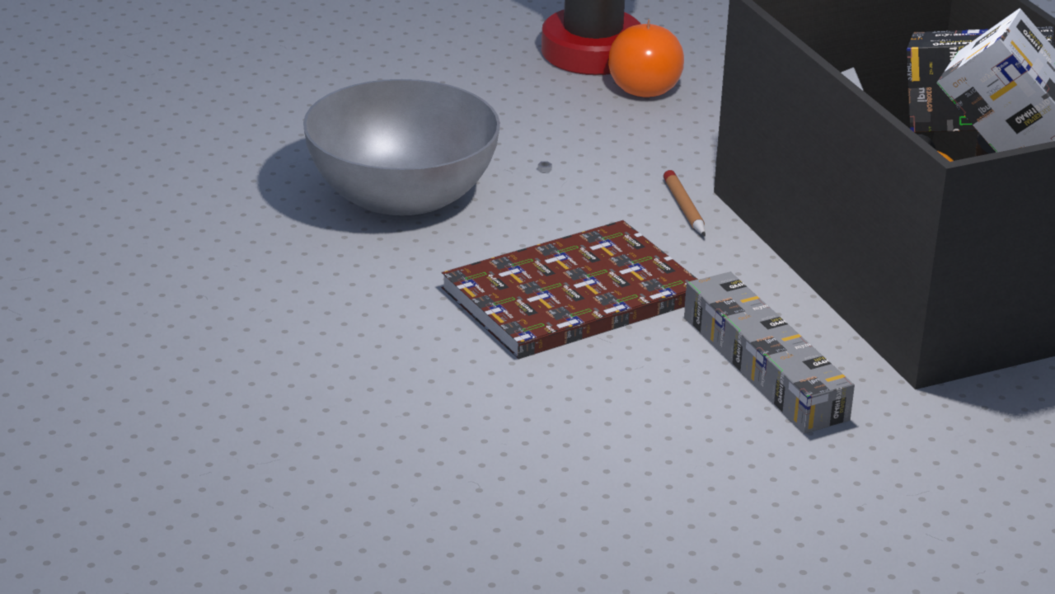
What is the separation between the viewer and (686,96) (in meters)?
2.448

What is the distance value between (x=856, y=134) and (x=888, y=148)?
0.053 metres

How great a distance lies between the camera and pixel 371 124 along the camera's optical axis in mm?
2287

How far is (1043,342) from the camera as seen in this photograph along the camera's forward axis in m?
2.011

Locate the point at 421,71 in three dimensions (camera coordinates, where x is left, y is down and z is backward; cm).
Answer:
(11.7, -24.9, -248.3)

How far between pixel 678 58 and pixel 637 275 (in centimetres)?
40.3

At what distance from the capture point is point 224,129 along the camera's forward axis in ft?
7.719

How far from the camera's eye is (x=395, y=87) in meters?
2.285

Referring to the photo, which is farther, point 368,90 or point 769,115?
point 368,90

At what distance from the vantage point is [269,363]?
6.500ft

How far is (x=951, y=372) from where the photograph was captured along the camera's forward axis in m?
1.982

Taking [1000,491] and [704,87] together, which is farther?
[704,87]

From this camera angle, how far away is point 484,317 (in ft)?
6.691

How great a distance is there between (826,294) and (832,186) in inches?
4.33

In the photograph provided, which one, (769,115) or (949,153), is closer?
(769,115)

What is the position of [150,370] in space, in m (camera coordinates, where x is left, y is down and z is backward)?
(0.329, 0.064, -1.966)

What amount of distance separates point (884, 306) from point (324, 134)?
0.602 m

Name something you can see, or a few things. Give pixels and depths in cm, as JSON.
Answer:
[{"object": "bowl", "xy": [401, 141], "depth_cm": 229.3}]
